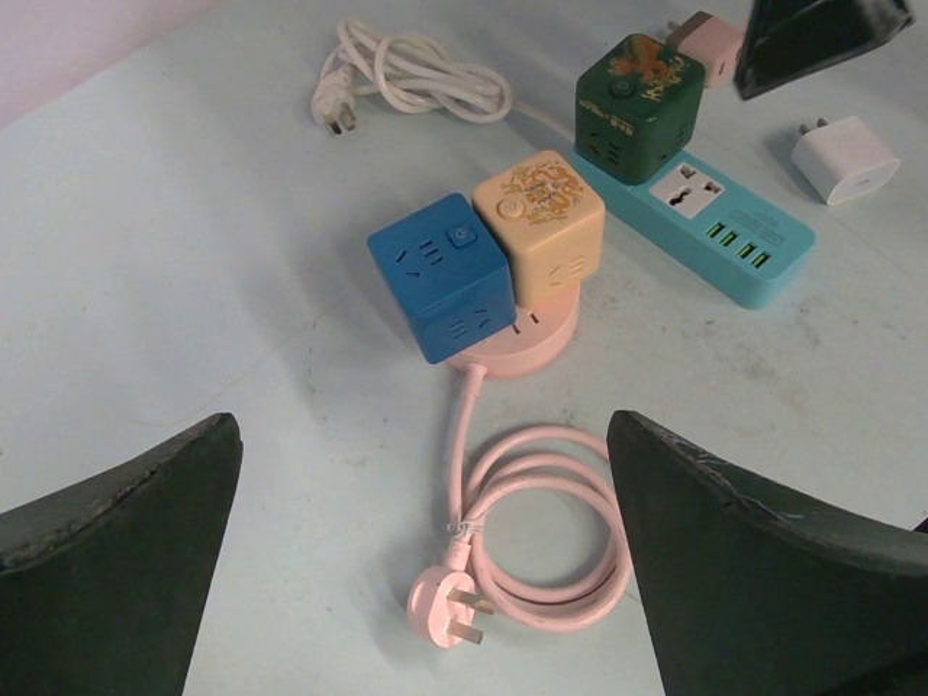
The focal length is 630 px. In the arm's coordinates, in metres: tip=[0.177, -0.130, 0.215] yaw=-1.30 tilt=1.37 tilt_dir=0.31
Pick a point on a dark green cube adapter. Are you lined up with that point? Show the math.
Dark green cube adapter: at (640, 87)
Spot straight below the gripper: (499, 563)
Offset right in the picture ≈ 0.100 m
Offset up in the picture ≈ 0.241 m
Picture right, in the arm's axes = (cos(yaw), sin(yaw)) = (cos(-1.30), sin(-1.30)) = (0.267, -0.964)
Picture up, in the arm's axes = (-sin(yaw), cos(yaw)) = (0.964, 0.267)
Move = offset right · picture right + offset up · picture up = 0.100 · (0.267, -0.964) + 0.241 · (0.964, 0.267) = (0.259, -0.032) m
Goal = tip + move = (0.177, -0.130) + (0.259, -0.032) = (0.436, -0.162) m
Length of the move = √(0.259² + (-0.032)²) = 0.261 m
Lined up (within 0.02 m)? 0.261 ≥ 0.02, so no
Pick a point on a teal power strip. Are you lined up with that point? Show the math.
Teal power strip: at (708, 221)
Spot straight below the gripper: (499, 563)
Offset right in the picture ≈ 0.138 m
Offset up in the picture ≈ 0.188 m
Picture right, in the arm's axes = (cos(yaw), sin(yaw)) = (cos(-1.30), sin(-1.30)) = (0.267, -0.964)
Picture up, in the arm's axes = (-sin(yaw), cos(yaw)) = (0.964, 0.267)
Move = offset right · picture right + offset up · picture up = 0.138 · (0.267, -0.964) + 0.188 · (0.964, 0.267) = (0.218, -0.083) m
Goal = tip + move = (0.177, -0.130) + (0.218, -0.083) = (0.395, -0.213) m
Length of the move = √(0.218² + (-0.083)²) = 0.233 m
Lined up (within 0.02 m)? 0.233 ≥ 0.02, so no
